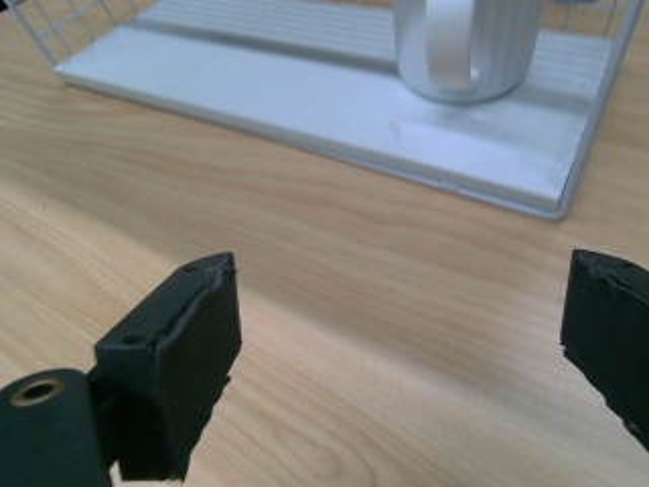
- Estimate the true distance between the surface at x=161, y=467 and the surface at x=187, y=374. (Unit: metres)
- 0.014 m
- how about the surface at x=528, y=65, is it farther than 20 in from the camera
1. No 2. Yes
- 1.
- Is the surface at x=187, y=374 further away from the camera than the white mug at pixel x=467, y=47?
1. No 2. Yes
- 1.
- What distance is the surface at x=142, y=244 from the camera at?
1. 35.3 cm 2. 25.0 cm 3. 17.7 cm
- 2.
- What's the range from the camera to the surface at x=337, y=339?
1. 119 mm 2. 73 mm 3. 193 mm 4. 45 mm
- 3.
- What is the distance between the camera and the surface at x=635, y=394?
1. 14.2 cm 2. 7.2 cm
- 2.
